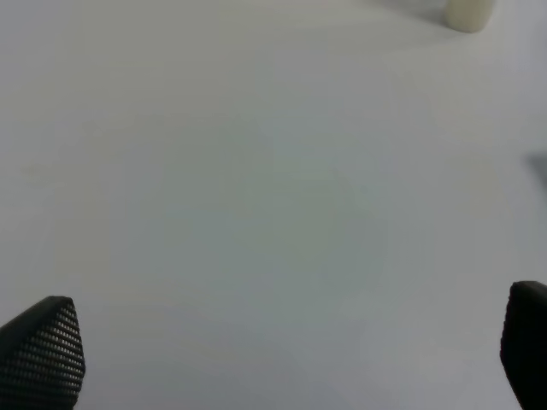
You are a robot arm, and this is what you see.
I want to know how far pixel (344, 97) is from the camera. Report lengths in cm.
49.5 cm
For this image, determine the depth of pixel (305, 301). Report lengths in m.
0.382 m
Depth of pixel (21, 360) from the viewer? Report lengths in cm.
9.5 cm
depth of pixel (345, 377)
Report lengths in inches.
13.9 in
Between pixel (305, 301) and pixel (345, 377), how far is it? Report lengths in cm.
6.0 cm
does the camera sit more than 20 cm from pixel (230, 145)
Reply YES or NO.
YES
